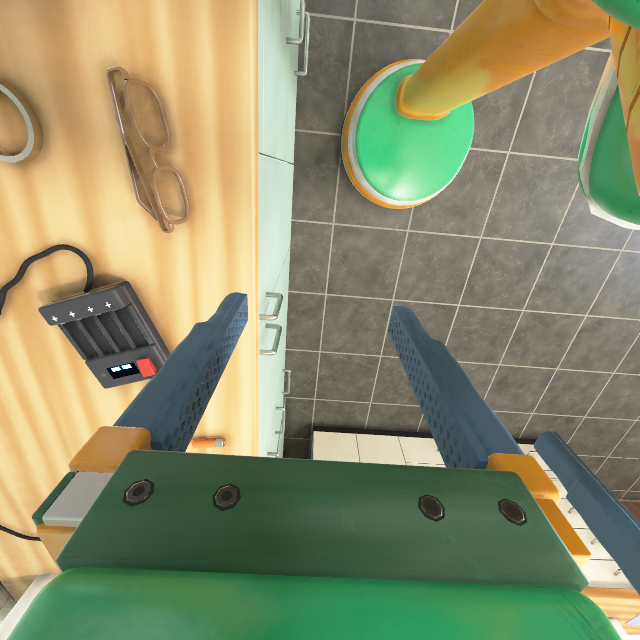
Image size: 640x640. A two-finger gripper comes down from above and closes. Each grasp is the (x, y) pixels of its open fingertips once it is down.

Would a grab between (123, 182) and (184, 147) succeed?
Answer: Yes

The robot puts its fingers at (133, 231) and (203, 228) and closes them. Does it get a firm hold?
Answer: No

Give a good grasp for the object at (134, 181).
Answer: [[123, 161], [183, 158]]

